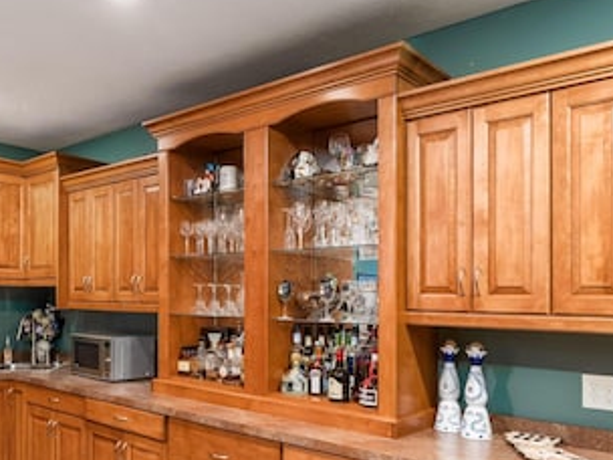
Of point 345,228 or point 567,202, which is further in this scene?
point 345,228

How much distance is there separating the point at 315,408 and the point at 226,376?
2.44 ft

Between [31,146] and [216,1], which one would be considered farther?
[31,146]

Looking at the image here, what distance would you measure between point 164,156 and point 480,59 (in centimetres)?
168

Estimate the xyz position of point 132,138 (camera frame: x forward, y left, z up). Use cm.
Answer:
(435, 128, 66)

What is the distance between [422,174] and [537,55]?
0.70 metres

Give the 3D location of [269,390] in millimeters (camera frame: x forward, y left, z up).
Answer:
(2805, 185, -767)

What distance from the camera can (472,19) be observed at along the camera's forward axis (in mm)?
2856

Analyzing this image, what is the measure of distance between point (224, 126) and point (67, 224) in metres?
1.75

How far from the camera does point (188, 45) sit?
303 cm

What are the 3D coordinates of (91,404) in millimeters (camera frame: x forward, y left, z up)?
(3273, 1242, -1005)

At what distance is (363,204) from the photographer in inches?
112

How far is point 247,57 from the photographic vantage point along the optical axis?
10.5ft

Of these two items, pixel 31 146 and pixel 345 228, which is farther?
pixel 31 146

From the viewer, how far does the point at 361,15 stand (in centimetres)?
278

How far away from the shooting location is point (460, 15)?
111 inches

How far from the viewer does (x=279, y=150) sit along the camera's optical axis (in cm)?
297

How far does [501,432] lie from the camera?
2.53 metres

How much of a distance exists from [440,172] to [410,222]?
23 centimetres

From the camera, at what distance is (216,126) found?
3110 mm

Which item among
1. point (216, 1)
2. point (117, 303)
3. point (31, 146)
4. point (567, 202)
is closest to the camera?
point (567, 202)

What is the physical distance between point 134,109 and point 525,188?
2689 mm

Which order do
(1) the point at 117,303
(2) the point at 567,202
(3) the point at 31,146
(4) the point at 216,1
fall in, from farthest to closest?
(3) the point at 31,146 > (1) the point at 117,303 > (4) the point at 216,1 > (2) the point at 567,202
